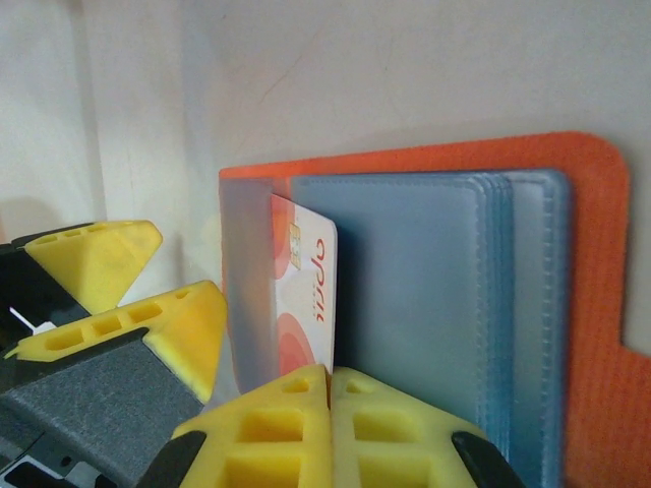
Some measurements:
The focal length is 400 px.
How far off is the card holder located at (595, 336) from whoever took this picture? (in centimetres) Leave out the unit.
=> 5.7
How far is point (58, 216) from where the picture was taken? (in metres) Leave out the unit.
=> 0.540
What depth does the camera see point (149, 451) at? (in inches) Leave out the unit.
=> 5.0
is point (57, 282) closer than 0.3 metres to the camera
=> yes
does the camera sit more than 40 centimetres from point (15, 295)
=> no
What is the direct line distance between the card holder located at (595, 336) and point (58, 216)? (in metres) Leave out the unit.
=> 0.630
